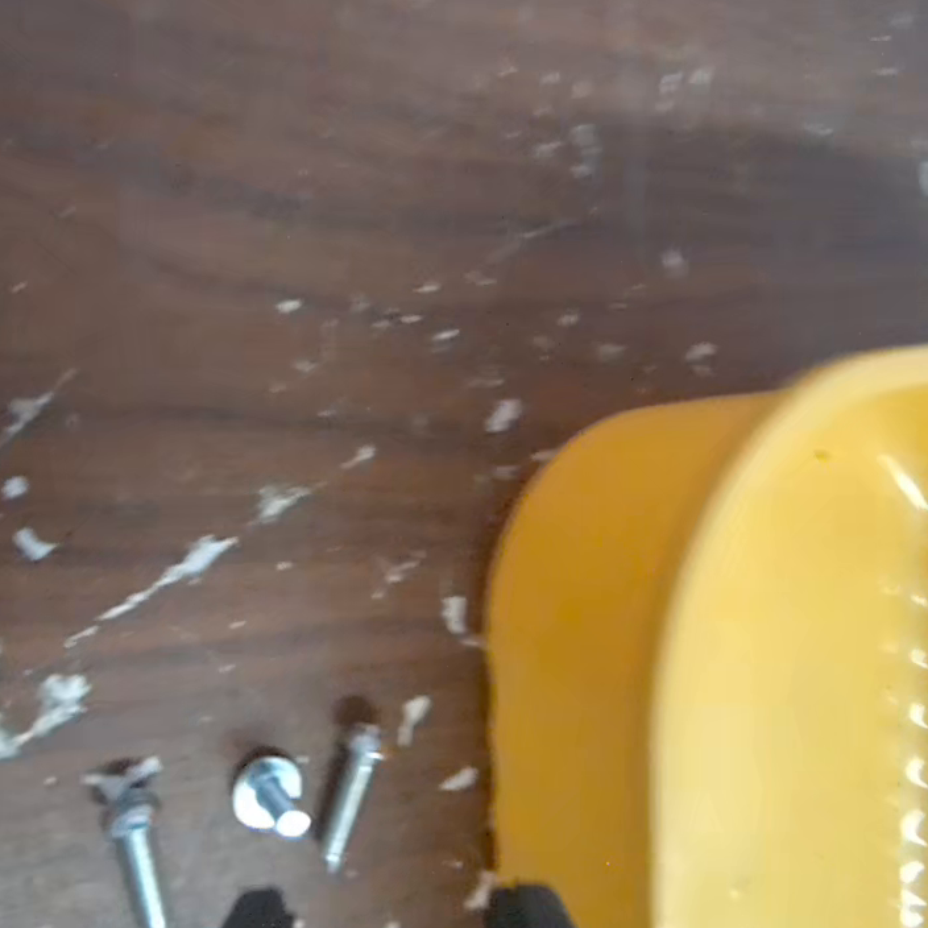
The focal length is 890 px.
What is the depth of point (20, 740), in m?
0.145
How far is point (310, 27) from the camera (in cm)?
16.1
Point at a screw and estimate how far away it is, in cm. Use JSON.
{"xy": [365, 757], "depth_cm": 16.8}
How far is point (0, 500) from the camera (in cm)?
14.2
